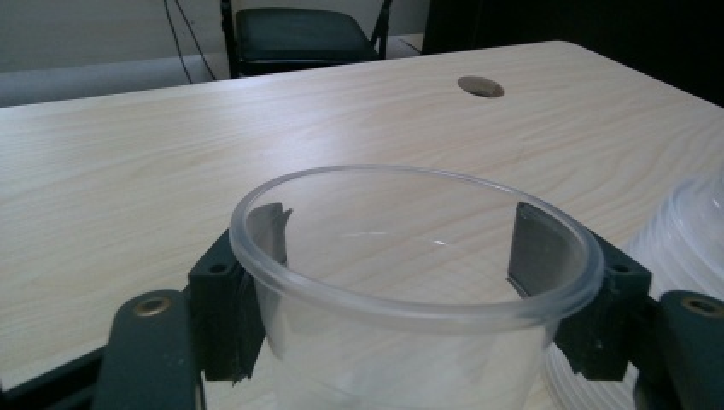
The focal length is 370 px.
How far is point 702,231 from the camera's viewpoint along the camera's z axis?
101mm

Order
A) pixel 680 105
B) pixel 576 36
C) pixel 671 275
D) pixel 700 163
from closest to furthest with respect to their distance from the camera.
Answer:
pixel 671 275 → pixel 700 163 → pixel 680 105 → pixel 576 36

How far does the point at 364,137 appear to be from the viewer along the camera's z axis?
28.9cm

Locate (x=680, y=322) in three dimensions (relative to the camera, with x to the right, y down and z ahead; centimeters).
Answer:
(5.2, 1.9, 6.0)

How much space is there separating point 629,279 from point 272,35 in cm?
110.8

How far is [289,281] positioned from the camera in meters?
0.063

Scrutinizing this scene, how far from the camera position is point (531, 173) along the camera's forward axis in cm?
27.8

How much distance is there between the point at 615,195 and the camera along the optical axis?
27.0 centimetres

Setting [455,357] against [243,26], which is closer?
[455,357]

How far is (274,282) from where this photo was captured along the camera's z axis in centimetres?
6.4

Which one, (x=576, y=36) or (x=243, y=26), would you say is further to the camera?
(x=243, y=26)

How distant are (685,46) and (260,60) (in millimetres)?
951

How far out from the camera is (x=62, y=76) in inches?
42.14

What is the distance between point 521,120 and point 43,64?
1.310m

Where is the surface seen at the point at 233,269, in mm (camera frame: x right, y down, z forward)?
(-25, 13, 73)

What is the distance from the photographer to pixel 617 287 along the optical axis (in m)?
0.070
